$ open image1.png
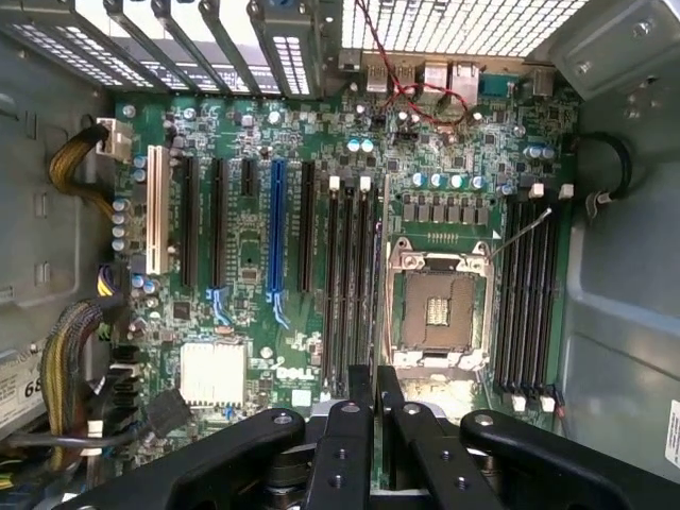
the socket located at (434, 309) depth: 30 cm
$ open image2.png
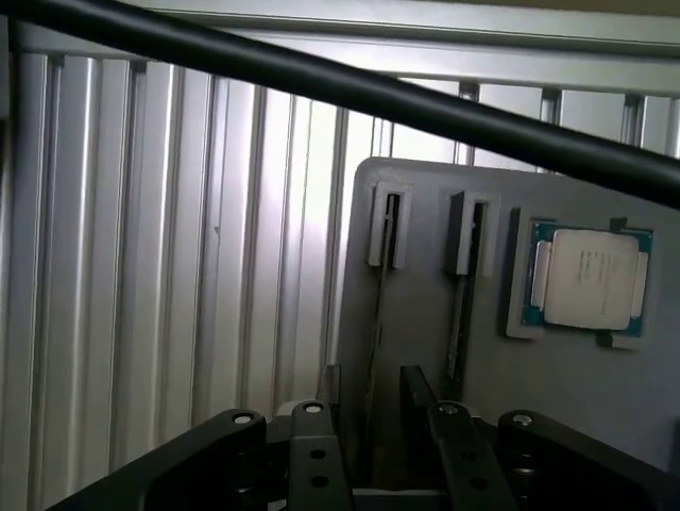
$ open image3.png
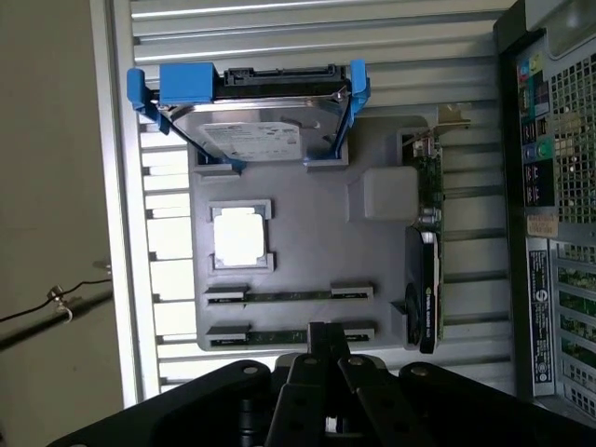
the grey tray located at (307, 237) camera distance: 33 cm
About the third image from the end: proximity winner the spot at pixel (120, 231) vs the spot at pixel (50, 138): The spot at pixel (50, 138)
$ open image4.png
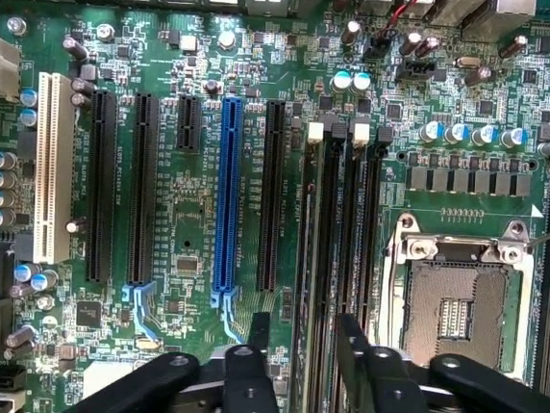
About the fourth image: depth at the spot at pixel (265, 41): 18 cm
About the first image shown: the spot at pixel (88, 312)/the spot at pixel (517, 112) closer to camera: The spot at pixel (88, 312)
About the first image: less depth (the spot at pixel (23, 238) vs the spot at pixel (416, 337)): The spot at pixel (23, 238)
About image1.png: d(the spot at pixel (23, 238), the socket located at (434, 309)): 25 cm
